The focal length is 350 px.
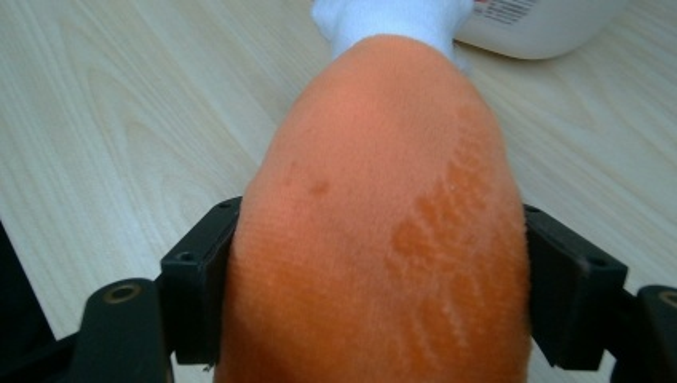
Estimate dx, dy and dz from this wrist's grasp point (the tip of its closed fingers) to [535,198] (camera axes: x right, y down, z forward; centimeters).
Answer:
(7.7, -0.3, 3.7)

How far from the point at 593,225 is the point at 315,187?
0.137 m

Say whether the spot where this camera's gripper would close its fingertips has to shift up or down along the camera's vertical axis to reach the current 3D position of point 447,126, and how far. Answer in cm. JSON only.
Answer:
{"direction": "up", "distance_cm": 2.0}

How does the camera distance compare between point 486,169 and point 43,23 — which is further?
point 43,23

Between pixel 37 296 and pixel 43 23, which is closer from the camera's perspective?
pixel 37 296

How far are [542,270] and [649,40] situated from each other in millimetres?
177

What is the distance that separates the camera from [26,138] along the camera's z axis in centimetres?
17.1

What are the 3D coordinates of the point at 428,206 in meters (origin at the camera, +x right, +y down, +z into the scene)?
(0.017, 0.003, 0.065)

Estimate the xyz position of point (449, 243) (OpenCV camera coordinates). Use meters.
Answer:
(0.020, 0.010, 0.063)

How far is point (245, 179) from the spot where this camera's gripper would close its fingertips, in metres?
0.070

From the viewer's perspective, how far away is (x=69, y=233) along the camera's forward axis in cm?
15.3

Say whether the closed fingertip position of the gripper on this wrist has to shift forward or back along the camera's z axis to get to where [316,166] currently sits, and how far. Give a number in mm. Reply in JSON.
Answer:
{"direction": "back", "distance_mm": 44}

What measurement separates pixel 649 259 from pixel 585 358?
0.346ft

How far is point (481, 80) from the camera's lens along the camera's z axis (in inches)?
6.73

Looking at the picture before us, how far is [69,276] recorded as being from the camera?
5.79 inches

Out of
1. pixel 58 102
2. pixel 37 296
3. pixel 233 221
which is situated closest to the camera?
pixel 233 221

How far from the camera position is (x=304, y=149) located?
0.233 feet

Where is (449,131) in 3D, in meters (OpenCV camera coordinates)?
(0.023, -0.012, 0.072)

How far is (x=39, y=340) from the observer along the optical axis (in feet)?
0.461

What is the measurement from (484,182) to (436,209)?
0.013 m

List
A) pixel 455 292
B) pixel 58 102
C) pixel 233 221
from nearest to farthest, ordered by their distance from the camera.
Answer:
pixel 455 292 → pixel 233 221 → pixel 58 102

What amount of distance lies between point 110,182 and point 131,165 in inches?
0.47

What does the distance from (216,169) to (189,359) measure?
0.343 ft

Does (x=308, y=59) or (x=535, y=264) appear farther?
(x=308, y=59)

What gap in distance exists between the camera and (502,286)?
67 mm

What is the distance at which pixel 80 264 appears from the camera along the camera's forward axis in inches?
5.86

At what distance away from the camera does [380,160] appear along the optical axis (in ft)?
0.221
